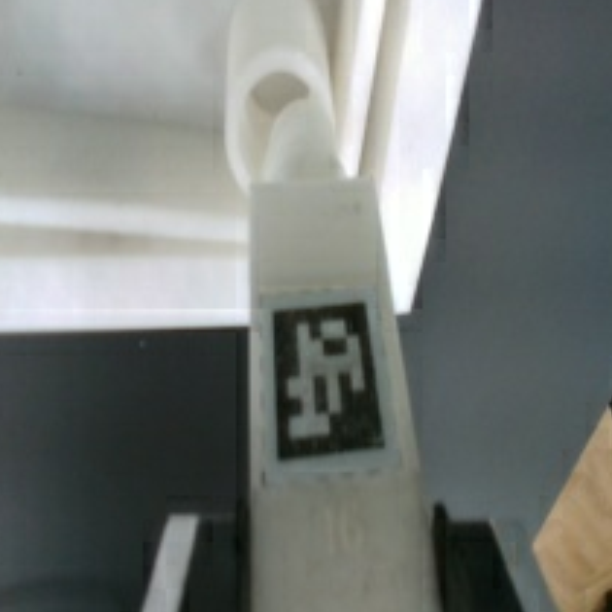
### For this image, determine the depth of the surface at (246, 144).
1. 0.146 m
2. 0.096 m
1

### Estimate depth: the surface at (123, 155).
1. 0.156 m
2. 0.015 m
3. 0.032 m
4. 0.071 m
1

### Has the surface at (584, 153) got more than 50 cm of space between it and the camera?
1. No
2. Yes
1

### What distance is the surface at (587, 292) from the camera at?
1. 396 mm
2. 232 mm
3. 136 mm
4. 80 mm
2

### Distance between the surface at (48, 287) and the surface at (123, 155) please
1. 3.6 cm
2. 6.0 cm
1

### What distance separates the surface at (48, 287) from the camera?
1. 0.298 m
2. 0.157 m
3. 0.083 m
2

